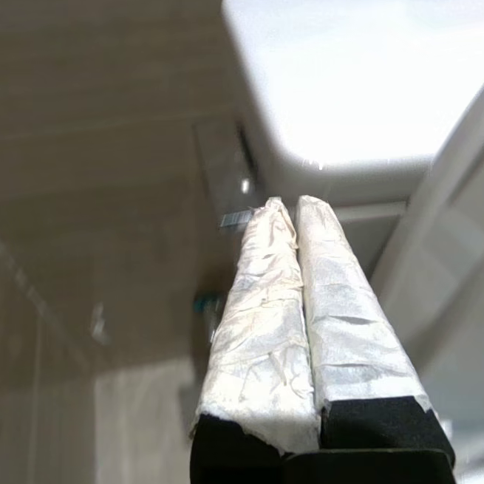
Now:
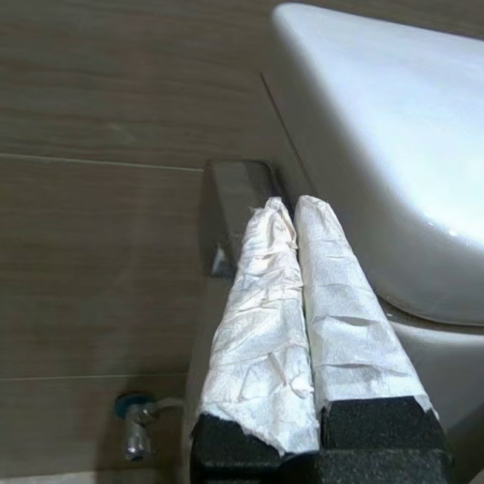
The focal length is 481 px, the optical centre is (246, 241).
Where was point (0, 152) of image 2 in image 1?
[62, 127]
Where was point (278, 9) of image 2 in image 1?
out of view
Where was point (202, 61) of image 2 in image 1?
[196, 23]
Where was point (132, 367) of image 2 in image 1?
[201, 271]
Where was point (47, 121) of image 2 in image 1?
[90, 96]
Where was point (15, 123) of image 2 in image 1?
[68, 103]
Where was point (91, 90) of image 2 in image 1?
[116, 66]
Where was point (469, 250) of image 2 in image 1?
[324, 174]
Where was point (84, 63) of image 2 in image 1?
[106, 47]
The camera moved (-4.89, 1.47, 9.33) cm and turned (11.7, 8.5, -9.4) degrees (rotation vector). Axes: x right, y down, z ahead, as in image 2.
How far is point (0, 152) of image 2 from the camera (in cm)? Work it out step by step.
Same point in image 1: (62, 127)
Lens distortion: small
Corrected for the turn = (62, 127) rotated by (-11.7, -8.5, 9.4) degrees = (-3, 188)
Shift in y = 188 - 152 = 36 px
Pixels from centre = 188 - 241 = -53 px
Depth = (focal length × move down - pixels from centre × move ahead) / shift = (481 × 1.47 - (-53) × 9.33) / 36 = (707.07 - (-494.49)) / 36 = 1201.56 / 36 = 33.4 cm
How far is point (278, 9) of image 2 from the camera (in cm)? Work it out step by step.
Same point in image 1: out of view, so can't triangulate
Depth by eye ≈ 21.4 cm
